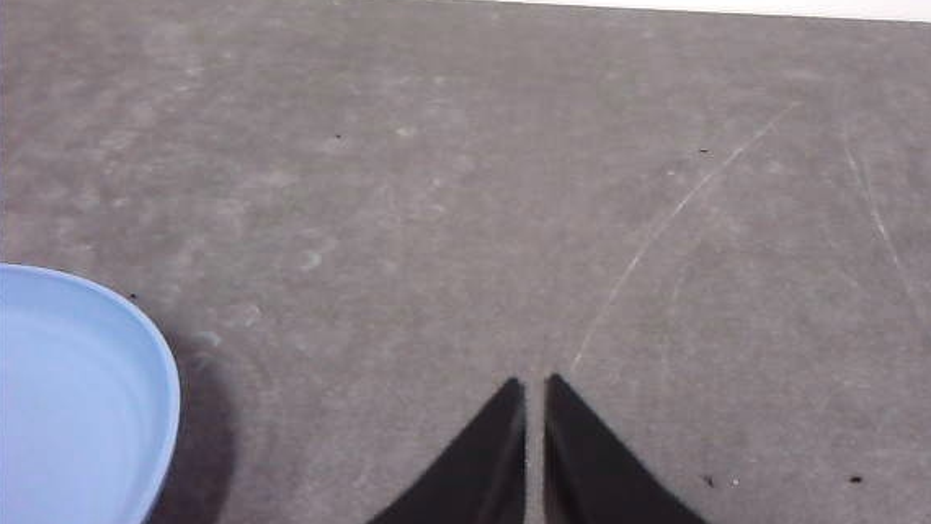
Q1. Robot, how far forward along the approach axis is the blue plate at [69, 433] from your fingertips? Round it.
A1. 0.10 m along the approach axis.

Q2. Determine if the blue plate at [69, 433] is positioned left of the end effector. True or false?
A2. true

